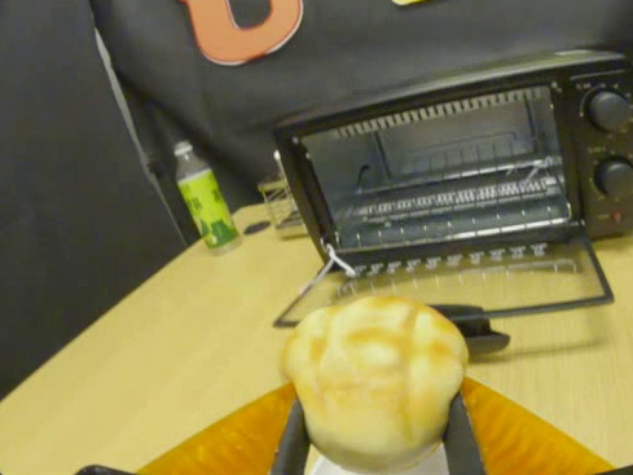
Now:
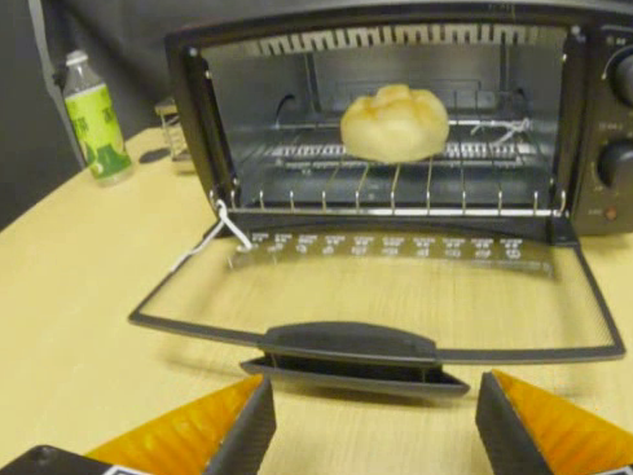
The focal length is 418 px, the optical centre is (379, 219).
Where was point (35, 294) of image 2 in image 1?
[177, 328]
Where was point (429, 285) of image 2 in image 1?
[485, 287]
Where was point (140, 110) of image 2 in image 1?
[238, 190]
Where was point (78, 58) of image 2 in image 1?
[184, 148]
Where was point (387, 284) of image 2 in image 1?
[455, 290]
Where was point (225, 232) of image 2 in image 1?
[335, 267]
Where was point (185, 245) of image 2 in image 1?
[303, 282]
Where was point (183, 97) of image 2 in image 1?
[292, 173]
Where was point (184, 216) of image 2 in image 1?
[291, 271]
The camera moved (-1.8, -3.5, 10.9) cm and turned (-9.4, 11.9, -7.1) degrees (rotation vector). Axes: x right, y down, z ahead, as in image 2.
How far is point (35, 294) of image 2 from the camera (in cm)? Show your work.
In image 1: (177, 328)
Lens distortion: too large to triangulate
Depth by eye ≈ 27.0 cm
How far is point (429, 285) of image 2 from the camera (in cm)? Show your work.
In image 1: (485, 287)
Lens distortion: too large to triangulate
Depth by eye ≈ 26.9 cm
